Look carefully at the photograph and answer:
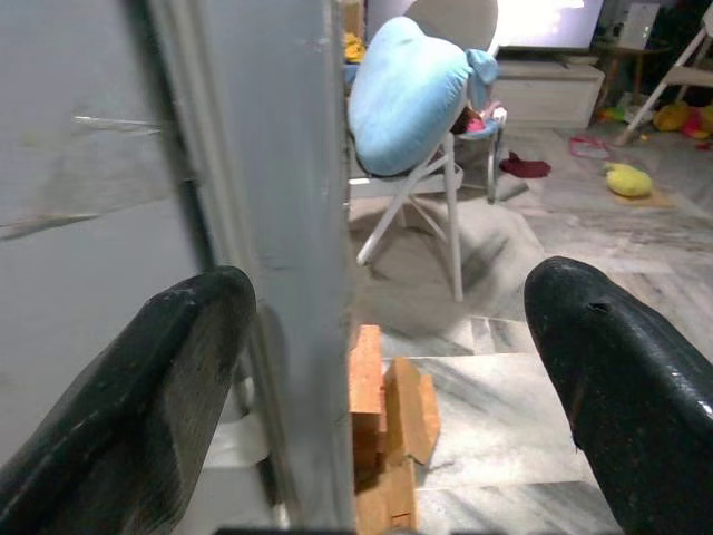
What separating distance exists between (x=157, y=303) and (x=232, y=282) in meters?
0.017

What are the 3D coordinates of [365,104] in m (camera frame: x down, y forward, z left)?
(-0.366, 1.014, -0.011)

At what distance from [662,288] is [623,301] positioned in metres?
1.502

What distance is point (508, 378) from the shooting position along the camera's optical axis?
3.377 feet

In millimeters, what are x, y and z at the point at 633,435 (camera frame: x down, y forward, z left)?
(25, 66, -40)

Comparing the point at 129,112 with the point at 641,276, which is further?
the point at 641,276

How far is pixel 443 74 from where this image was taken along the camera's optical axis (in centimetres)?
83.2

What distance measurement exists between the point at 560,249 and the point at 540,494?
834 mm

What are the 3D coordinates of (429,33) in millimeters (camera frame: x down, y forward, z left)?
(-525, 1012, -153)

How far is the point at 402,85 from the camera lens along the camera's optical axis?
901 mm

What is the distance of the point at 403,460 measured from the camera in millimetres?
805

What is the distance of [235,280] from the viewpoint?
9.2 cm

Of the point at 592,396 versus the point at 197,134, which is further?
the point at 197,134

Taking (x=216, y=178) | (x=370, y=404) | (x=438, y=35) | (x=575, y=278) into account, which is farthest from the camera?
(x=438, y=35)

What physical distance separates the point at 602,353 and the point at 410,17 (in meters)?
1.207

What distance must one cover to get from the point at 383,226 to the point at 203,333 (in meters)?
0.919

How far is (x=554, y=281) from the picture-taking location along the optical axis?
0.089m

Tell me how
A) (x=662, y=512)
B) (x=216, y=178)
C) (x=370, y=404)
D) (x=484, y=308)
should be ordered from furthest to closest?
(x=484, y=308) > (x=370, y=404) > (x=216, y=178) > (x=662, y=512)

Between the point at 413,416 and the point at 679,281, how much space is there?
0.997 metres

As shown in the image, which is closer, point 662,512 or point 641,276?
point 662,512

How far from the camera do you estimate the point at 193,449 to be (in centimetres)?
7.3

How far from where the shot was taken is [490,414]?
95.9 cm

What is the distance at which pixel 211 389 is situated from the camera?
0.079 m
